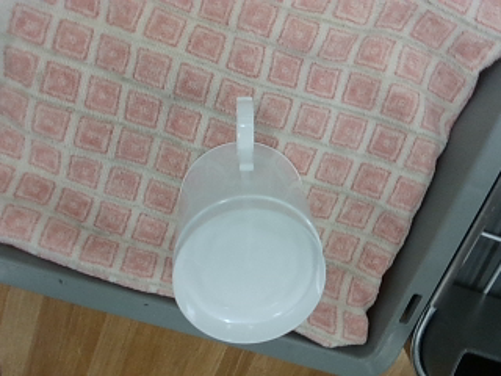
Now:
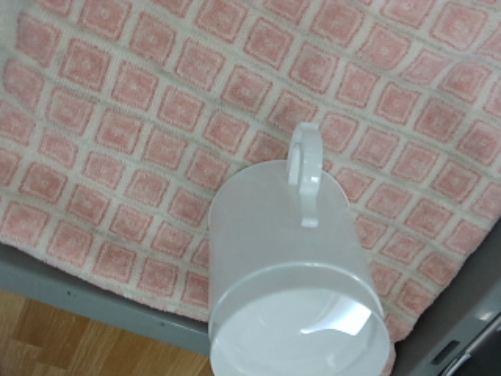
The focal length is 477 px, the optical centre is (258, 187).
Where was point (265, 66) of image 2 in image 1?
[205, 61]
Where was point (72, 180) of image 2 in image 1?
[59, 185]
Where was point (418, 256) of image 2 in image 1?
[372, 218]
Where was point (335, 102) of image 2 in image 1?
[268, 83]
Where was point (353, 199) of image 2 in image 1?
[303, 172]
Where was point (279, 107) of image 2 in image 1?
[222, 93]
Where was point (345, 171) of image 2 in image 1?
[290, 146]
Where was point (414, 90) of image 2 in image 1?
[334, 67]
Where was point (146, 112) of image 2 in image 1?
[115, 115]
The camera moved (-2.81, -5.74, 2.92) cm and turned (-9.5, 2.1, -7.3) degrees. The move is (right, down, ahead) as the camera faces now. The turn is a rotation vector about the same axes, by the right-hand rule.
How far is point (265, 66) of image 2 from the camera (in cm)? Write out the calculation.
Match in image 1: (205, 61)
Lens distortion: small
Without the rotation = (205, 61) rotated by (9.5, -2.1, 7.3) degrees = (206, -36)
Disparity in y = -36 − 66 = -102 px
Pixels from centre = -36 − 187 = -223 px
Depth = (focal length × move down − pixels from centre × move ahead) ÷ disparity = (477 × (-5.74) − (-223) × 2.92) ÷ (-102) = (-2737.98 − (-651.16)) ÷ (-102) = -2086.82 ÷ (-102) = 20.5 cm
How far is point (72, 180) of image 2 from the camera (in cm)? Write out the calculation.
Match in image 1: (59, 185)
Lens distortion: small
Without the rotation = (59, 185) rotated by (9.5, -2.1, 7.3) degrees = (41, 77)
Disparity in y = 77 − 180 = -103 px
Pixels from centre = 77 − 187 = -110 px
Depth = (focal length × move down − pixels from centre × move ahead) ÷ disparity = (477 × (-5.74) − (-110) × 2.92) ÷ (-103) = (-2737.98 − (-321.2)) ÷ (-103) = -2416.78 ÷ (-103) = 23.5 cm
